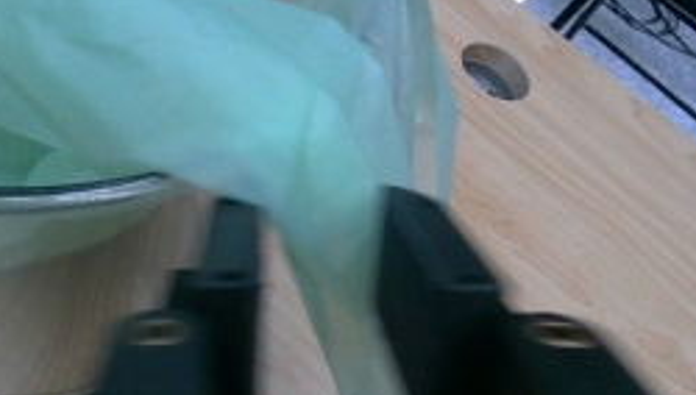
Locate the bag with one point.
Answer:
(90, 31)

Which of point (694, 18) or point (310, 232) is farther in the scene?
point (694, 18)

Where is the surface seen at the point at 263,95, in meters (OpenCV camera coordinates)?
(-0.014, -0.016, 0.097)

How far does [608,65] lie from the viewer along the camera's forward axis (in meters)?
1.636

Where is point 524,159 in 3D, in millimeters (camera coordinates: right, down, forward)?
(102, -22, 375)

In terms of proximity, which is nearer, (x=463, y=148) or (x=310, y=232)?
(x=310, y=232)

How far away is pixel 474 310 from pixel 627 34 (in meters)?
1.896

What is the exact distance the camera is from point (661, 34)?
1.829 m

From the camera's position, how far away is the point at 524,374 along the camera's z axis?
0.218ft

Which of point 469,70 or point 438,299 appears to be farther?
point 469,70

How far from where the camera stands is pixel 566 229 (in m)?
0.356

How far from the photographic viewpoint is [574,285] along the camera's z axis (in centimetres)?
33.6

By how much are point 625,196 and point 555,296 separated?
0.338ft

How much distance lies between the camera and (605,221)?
0.373 meters

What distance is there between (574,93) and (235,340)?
1.335 feet

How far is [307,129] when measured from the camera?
97mm

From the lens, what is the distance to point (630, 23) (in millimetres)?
1797

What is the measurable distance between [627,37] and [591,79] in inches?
57.93
